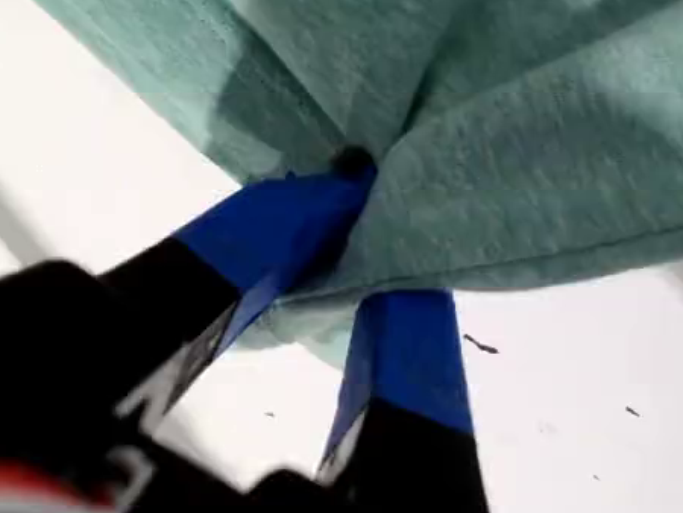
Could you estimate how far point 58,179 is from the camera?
0.968 ft

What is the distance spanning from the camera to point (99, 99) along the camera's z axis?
255 millimetres

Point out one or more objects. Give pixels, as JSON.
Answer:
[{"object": "hem", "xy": [580, 264]}]

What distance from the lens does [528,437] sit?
245 millimetres

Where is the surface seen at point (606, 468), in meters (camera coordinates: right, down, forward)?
(0.084, 0.067, 0.235)

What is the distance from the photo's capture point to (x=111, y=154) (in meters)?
0.268

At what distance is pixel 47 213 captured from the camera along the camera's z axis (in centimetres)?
31.2

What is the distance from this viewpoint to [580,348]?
0.214m

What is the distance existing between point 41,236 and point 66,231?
1.8 cm

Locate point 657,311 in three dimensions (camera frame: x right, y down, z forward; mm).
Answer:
(83, 15, 192)

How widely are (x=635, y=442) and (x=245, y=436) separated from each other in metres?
0.180

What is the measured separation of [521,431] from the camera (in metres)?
0.244

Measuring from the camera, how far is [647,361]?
205 millimetres
